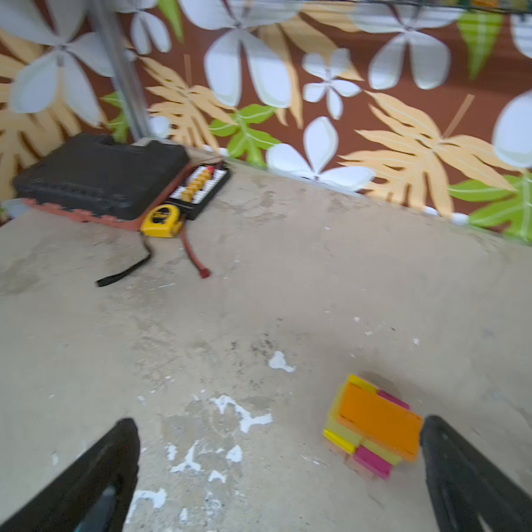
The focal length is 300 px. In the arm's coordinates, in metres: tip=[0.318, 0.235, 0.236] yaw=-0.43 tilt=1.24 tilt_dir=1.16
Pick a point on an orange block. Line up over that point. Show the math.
Orange block: pixel (368, 414)
Spot straight below the gripper: (290, 524)
Gap right in the picture ≈ 0.063 m
Gap up in the picture ≈ 0.051 m
Picture right, in the arm's axes = (cos(yaw), sin(yaw)) = (cos(-0.43), sin(-0.43)) = (0.909, -0.417)
Picture up, in the arm's axes = (-sin(yaw), cos(yaw)) = (0.417, 0.909)
Move = gap right · picture right + gap up · picture up = 0.063 · (0.909, -0.417) + 0.051 · (0.417, 0.909) = (0.079, 0.020) m
New position = tip + move = (0.318, 0.235) + (0.079, 0.020) = (0.397, 0.255) m
Distance to move = √(0.079² + 0.020²) = 0.081 m
Lined up before the move (within 0.02 m)? 0.081 ≥ 0.02, so no
